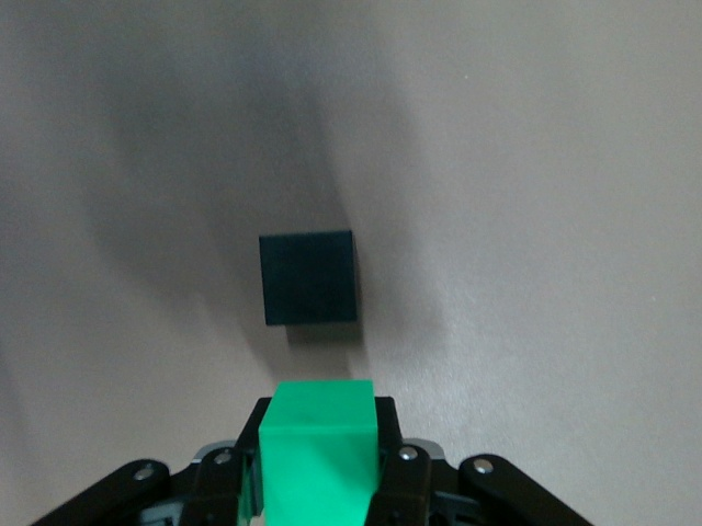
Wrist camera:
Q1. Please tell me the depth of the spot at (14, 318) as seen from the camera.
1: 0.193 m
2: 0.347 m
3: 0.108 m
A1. 1

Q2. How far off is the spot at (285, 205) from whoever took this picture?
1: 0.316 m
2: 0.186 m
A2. 2

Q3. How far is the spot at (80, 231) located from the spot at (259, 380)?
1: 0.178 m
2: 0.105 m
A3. 2

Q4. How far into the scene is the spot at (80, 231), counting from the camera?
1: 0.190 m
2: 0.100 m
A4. 1

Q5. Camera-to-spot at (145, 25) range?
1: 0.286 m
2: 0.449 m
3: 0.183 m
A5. 3

